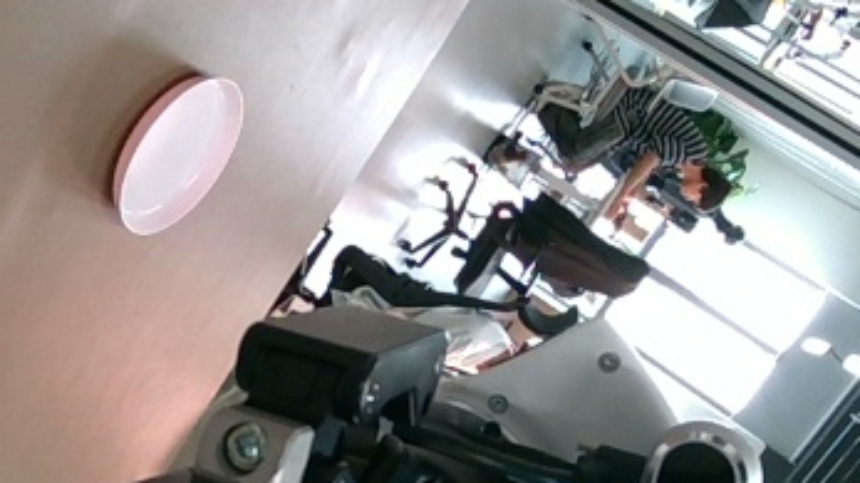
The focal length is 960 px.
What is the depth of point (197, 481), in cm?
18.0
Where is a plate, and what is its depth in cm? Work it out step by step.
Location: (177, 149)
Opposite edges: (126, 227), (224, 81)
Apparent size = √((224 - 126)² + (227 - 81)²) = 176 px
Physical size ≈ 18.1 cm
Depth = focal length × physical size / apparent size = 960 × 18.1 / 176 = 98.7 cm
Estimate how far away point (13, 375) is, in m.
1.018
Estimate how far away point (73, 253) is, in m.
0.966
